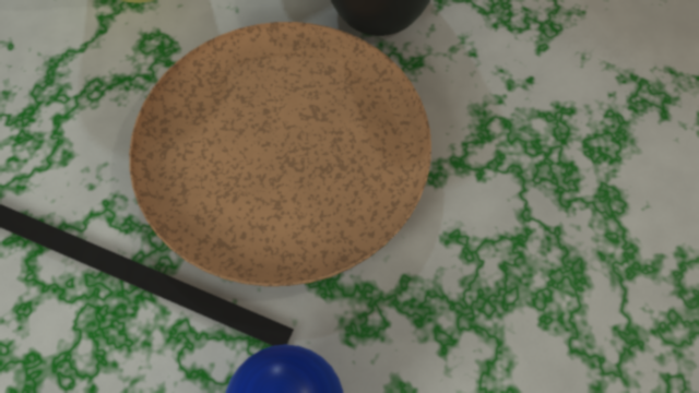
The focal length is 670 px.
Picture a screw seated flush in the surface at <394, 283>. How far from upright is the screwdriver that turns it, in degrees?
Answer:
0
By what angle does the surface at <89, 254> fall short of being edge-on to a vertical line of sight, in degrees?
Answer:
90
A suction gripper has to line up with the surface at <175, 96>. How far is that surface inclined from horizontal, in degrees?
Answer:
20
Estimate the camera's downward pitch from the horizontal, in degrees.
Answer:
65
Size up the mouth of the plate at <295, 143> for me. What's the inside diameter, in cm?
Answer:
20.8
